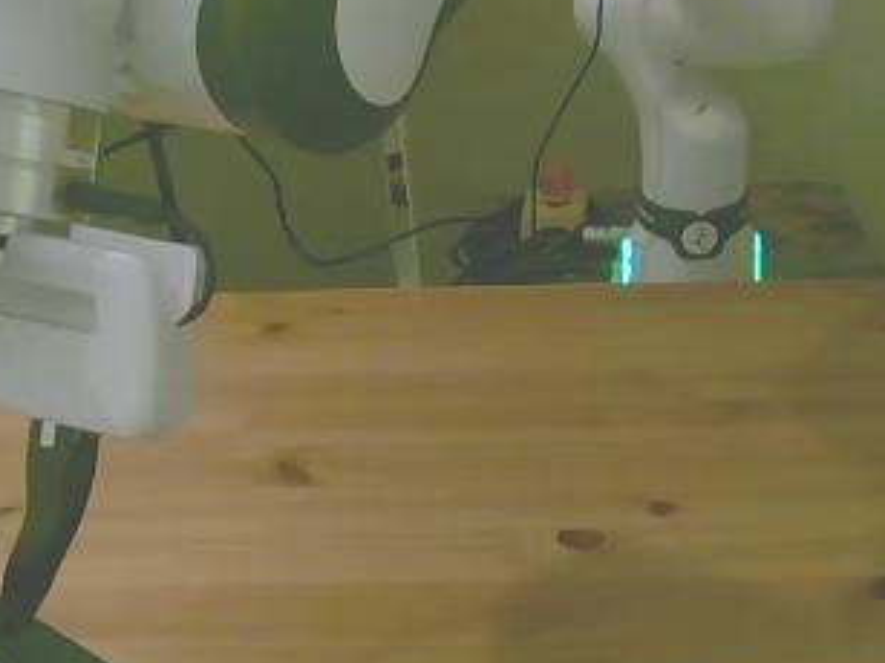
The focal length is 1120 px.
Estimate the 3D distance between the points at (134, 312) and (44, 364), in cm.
4.5
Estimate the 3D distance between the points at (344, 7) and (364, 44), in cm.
1.6
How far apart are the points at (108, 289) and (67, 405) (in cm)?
4.9
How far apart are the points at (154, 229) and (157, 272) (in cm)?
2.1
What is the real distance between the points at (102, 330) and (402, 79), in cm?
16.0
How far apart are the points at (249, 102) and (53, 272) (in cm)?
10.2
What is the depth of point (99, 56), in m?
0.46
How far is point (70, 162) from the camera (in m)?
0.45
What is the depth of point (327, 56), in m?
0.44
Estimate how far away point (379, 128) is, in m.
0.48
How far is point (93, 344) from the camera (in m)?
0.44
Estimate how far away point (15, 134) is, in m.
0.43
